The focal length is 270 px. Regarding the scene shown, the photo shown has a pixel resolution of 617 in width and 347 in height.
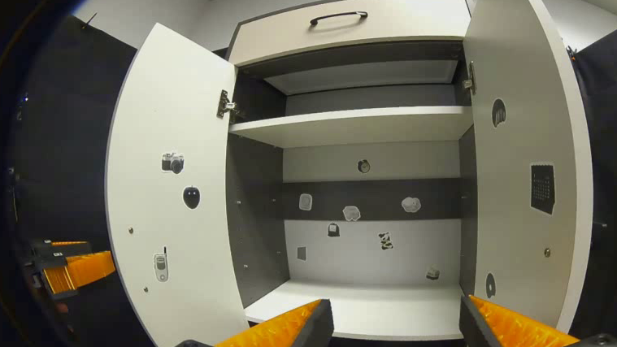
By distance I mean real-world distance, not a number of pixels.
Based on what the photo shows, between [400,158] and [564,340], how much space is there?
2.407ft

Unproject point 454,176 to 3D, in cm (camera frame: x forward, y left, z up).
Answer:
(67.1, -42.1, -0.8)

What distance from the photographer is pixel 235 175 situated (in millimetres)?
622

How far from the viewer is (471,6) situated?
37.9cm

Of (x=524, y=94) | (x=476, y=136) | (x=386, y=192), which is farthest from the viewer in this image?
(x=386, y=192)

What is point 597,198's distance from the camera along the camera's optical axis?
21.22 inches

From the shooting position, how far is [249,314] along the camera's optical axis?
1.787ft

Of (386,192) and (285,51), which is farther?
(386,192)

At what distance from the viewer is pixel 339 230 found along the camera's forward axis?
80.3 centimetres

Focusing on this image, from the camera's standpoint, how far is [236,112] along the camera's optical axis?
614 millimetres

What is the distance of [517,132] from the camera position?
0.197m

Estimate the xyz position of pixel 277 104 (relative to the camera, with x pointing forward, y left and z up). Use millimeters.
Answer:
(835, 112, 253)

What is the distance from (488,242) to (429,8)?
542 mm

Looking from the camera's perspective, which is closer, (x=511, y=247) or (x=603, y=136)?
(x=511, y=247)

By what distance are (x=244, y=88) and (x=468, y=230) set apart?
0.684 meters

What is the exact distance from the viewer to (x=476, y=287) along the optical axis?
34.2cm

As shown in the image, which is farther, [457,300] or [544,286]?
[457,300]

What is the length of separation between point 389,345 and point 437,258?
36.8cm

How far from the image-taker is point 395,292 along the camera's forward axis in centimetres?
64.5

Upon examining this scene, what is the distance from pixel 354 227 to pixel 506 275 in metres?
0.577

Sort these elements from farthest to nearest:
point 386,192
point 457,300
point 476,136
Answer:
1. point 386,192
2. point 457,300
3. point 476,136

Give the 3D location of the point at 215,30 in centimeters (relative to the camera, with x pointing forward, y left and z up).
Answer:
(151.3, 75.6, 110.6)

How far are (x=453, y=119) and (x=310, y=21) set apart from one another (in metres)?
0.395
